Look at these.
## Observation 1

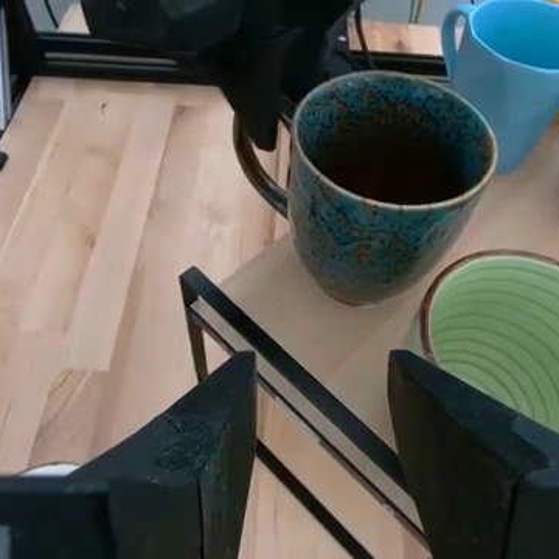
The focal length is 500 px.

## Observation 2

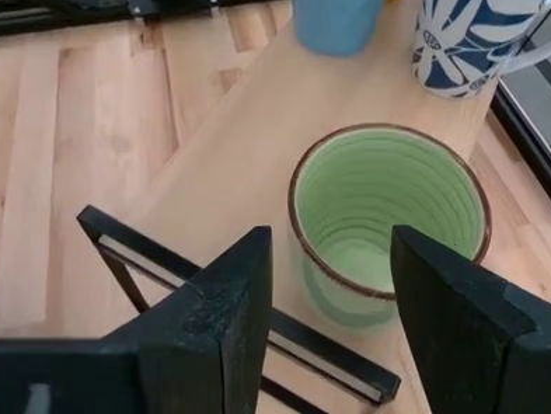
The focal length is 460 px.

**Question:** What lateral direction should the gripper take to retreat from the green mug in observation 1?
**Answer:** left

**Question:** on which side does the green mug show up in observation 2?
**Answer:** right

